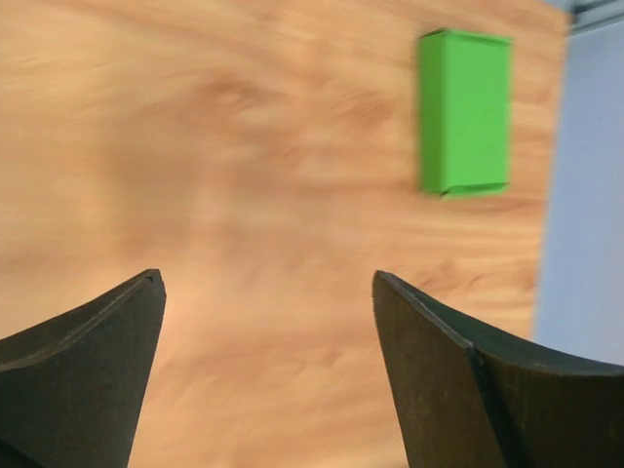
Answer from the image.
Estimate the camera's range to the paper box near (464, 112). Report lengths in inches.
14.0 in
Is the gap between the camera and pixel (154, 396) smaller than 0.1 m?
no
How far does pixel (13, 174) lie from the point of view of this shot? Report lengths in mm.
203 mm
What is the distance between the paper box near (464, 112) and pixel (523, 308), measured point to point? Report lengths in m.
0.240 m
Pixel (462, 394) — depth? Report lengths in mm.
84 mm
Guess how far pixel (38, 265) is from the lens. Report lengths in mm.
213 mm
